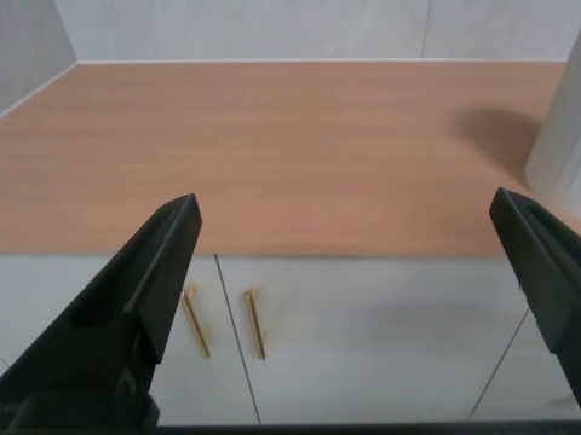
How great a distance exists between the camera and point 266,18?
33.39 inches

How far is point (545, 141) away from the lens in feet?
1.462

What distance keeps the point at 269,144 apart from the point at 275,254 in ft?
0.705

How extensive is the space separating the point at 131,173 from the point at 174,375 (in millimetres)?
355

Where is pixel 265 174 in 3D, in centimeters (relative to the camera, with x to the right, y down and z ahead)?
(-3.3, -5.8, 53.6)

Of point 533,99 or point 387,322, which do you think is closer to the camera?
point 387,322

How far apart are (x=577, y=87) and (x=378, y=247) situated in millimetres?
263

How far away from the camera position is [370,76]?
0.818 metres

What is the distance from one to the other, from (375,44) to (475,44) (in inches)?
8.55

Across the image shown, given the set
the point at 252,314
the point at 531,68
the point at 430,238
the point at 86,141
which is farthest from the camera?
the point at 531,68

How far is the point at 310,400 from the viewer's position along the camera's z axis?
0.738m

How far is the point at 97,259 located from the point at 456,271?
423 millimetres

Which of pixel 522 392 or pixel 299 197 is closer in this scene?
pixel 299 197

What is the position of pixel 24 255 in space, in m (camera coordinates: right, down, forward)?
(-0.313, 0.045, 0.486)

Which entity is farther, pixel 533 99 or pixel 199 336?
pixel 533 99

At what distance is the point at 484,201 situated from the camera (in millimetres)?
467

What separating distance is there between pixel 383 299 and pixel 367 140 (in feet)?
0.798

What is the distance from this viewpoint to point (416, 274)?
46.2 cm

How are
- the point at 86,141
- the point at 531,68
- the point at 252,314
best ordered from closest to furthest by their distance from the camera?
1. the point at 252,314
2. the point at 86,141
3. the point at 531,68

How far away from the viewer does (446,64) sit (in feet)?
2.835

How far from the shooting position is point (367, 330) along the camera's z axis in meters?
0.554

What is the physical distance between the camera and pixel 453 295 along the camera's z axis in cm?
48.7

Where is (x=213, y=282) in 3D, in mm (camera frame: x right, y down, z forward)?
(-94, 79, 494)
